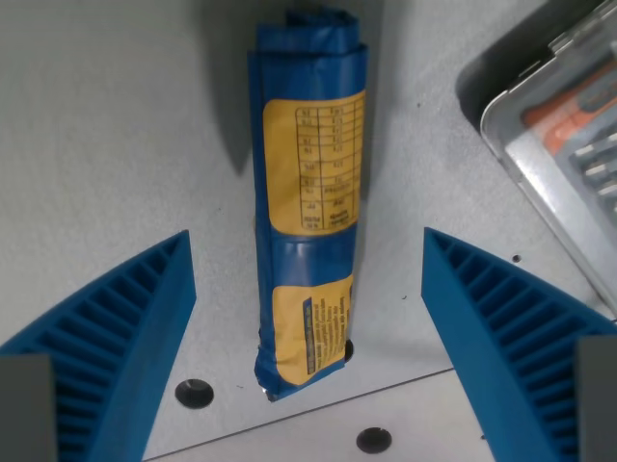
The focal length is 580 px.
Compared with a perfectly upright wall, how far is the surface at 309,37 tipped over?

Roughly 72 degrees

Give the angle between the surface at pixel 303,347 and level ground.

Roughly 13 degrees

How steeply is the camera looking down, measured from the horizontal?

Roughly 63 degrees

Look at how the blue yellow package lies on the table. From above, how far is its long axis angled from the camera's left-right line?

Roughly 89 degrees

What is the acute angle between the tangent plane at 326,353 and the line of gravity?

Roughly 55 degrees

